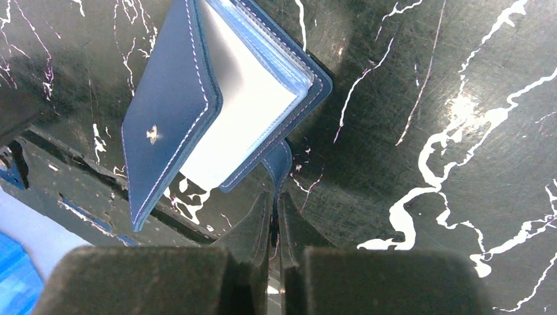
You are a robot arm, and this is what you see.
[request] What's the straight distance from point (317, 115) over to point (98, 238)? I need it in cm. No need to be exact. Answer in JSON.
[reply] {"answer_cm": 31}
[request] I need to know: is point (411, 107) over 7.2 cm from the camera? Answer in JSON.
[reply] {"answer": true}
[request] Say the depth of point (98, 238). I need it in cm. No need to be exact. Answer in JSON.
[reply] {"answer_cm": 32}
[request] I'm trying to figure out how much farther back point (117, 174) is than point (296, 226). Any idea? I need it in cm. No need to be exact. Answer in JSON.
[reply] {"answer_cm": 14}
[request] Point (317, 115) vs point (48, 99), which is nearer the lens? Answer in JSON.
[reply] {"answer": "point (317, 115)"}
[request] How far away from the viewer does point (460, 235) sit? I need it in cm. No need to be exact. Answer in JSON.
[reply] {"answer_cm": 15}
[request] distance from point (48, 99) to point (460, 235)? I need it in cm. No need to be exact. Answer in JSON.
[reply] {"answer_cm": 29}
